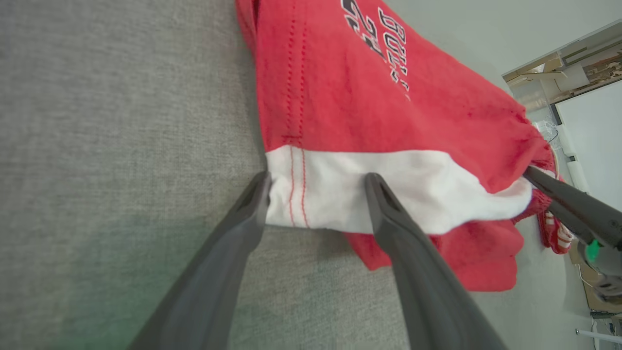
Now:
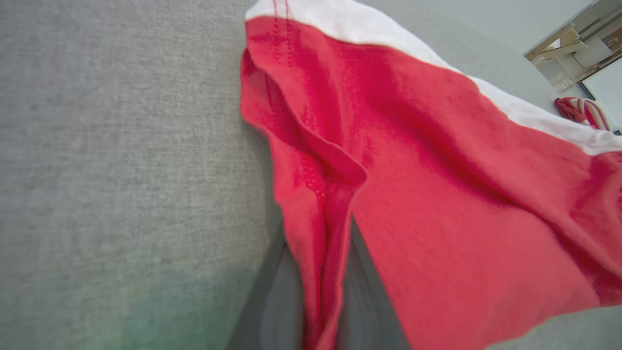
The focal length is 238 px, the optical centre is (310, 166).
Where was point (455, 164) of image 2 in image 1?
hidden
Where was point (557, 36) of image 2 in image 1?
[542, 61]
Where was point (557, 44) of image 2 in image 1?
[540, 69]
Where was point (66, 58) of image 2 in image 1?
out of view
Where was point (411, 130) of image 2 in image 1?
hidden
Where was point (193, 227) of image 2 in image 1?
[101, 283]
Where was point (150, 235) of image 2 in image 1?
[53, 292]
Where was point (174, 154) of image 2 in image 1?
[88, 200]
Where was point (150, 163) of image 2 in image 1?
[58, 210]
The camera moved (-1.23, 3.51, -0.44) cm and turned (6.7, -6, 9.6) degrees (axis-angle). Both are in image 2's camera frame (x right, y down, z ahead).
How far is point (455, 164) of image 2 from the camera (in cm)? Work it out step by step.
Same point in image 1: hidden, so can't triangulate
Depth by eye ≈ 12.4 cm
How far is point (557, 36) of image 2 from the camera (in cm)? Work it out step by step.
Same point in image 1: (542, 61)
Lens distortion: too large to triangulate
Depth by eye ≈ 88.9 cm
